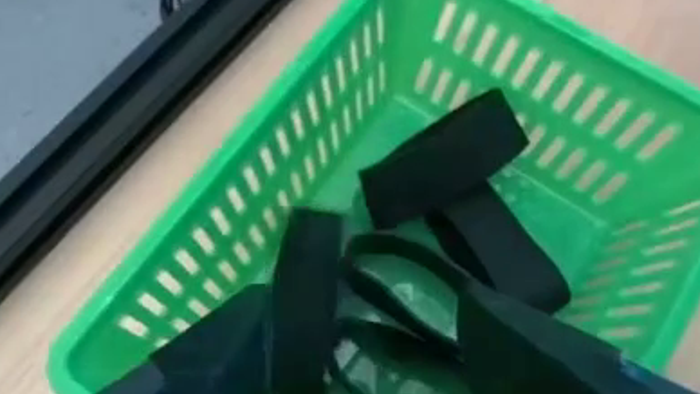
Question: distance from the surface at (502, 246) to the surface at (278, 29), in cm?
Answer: 11.5 cm

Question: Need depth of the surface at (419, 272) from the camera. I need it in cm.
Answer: 18.9 cm

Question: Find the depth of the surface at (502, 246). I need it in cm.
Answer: 17.7 cm

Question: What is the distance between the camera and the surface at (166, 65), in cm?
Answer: 20.1 cm

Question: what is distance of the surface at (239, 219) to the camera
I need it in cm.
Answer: 16.2 cm

